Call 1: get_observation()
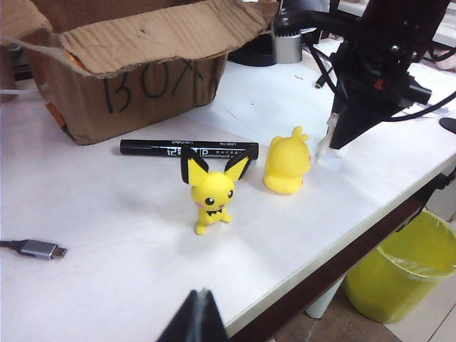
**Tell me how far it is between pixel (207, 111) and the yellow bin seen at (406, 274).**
61.4 centimeters or so.

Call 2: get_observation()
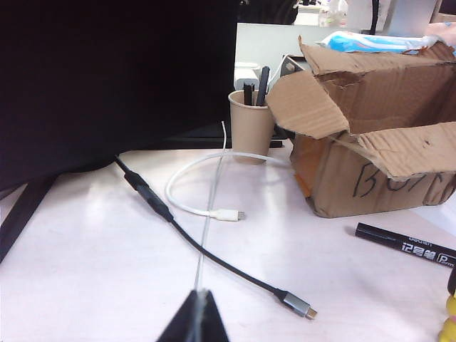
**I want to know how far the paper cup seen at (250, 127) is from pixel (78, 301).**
Estimated: 28.8 centimeters.

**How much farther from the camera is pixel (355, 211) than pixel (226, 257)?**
I'd say 6.5 centimeters.

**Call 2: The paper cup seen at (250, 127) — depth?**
It's roughly 44.4 centimeters from the lens.

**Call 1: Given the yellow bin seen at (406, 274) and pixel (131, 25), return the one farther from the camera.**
The yellow bin seen at (406, 274), I'd say.

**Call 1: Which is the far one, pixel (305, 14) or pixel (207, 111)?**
Pixel (207, 111) is further.

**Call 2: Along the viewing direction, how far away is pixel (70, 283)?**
Its depth is about 27.8 centimeters.

